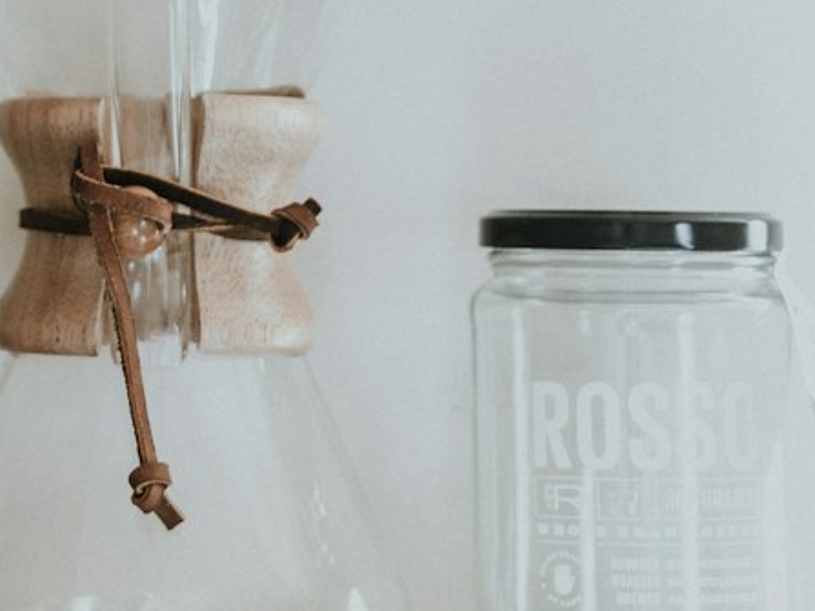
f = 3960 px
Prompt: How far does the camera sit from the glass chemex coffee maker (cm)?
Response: 103.3 centimeters

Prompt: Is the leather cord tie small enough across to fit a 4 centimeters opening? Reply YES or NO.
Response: NO

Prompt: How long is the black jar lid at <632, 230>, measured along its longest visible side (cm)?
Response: 7.8 centimeters

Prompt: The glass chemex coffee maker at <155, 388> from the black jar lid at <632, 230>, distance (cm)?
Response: 13.1 centimeters

